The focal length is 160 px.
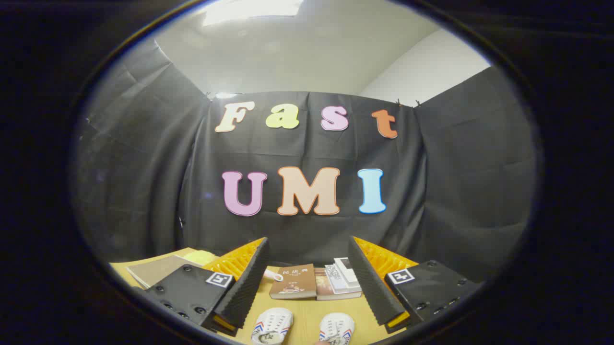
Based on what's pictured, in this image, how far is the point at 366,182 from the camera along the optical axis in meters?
0.958

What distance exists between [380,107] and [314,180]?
2.980 feet

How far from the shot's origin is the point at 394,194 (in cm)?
92.4

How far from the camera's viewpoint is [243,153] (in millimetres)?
999

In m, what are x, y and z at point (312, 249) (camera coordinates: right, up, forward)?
(0.005, -0.497, 0.875)

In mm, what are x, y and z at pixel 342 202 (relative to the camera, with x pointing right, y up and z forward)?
(187, -167, 939)

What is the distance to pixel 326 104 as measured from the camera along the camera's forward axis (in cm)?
109.2

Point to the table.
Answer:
(307, 314)

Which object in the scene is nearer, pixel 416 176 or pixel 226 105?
pixel 416 176

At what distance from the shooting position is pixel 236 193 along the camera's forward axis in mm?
938

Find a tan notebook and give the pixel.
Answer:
[158,270]

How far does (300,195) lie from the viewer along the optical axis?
0.944m

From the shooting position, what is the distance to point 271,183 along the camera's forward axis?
0.959m

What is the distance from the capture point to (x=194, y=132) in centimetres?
94.5

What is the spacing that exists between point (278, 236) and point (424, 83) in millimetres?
1913

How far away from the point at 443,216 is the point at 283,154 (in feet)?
3.743

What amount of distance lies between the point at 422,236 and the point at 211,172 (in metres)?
1.542
